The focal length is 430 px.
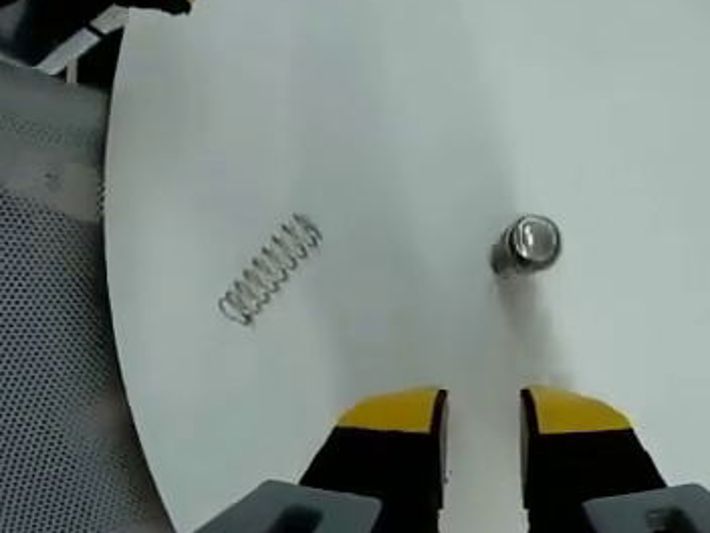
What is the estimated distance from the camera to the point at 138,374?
19.1cm

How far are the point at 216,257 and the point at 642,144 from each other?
0.190 m

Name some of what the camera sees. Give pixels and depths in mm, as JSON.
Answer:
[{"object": "round cap", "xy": [527, 245], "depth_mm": 100}]

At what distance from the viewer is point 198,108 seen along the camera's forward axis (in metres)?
0.196

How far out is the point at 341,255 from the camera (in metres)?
0.170

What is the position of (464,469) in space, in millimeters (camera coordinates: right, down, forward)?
(38, 80, 151)

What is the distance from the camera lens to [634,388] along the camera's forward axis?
0.137m

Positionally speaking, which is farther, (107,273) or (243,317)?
(107,273)

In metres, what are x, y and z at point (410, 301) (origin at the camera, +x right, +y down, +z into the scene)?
(0.021, 0.013, 0.162)

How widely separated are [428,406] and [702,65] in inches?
7.77

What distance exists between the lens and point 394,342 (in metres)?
0.162

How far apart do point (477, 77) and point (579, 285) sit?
3.82 inches

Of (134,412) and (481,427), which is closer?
(481,427)

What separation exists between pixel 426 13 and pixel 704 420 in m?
0.224

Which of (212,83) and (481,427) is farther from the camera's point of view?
(212,83)

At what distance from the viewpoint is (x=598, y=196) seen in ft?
0.482

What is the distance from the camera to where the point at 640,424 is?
5.30 inches

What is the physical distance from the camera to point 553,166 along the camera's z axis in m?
0.152
